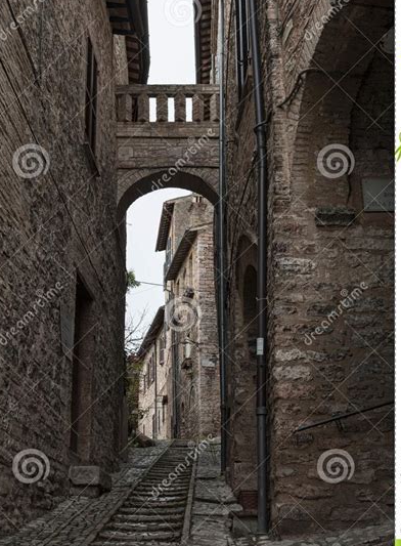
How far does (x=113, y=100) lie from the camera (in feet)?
47.2

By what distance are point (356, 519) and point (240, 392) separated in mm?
3394

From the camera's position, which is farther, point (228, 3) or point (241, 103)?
point (228, 3)

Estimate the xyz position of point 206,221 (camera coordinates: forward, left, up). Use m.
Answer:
(24.88, -0.17, 1.55)

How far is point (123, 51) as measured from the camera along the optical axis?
54.2ft

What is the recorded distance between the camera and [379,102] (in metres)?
6.69

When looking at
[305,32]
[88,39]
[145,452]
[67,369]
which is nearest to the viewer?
[305,32]

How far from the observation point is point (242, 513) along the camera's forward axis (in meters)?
7.74

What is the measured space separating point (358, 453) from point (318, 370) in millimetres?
699

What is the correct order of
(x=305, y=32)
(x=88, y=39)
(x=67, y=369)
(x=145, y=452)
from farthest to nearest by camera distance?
1. (x=145, y=452)
2. (x=88, y=39)
3. (x=67, y=369)
4. (x=305, y=32)

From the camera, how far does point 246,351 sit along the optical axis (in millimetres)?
9567

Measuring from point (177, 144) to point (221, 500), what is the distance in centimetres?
762

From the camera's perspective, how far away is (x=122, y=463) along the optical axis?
14.5 meters

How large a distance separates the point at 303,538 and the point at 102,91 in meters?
8.60

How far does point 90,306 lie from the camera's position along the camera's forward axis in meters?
11.2

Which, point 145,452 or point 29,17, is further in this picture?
point 145,452

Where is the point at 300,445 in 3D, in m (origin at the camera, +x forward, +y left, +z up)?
(6.37, -0.77, -1.33)

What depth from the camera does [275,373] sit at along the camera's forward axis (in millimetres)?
6532

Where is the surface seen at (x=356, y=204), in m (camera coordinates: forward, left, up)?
(6.80, -1.29, 0.57)

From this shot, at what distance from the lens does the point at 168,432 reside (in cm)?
3114

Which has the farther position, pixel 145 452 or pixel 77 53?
pixel 145 452

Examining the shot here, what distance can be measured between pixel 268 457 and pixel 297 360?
2.93 feet

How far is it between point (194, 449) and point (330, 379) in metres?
10.9
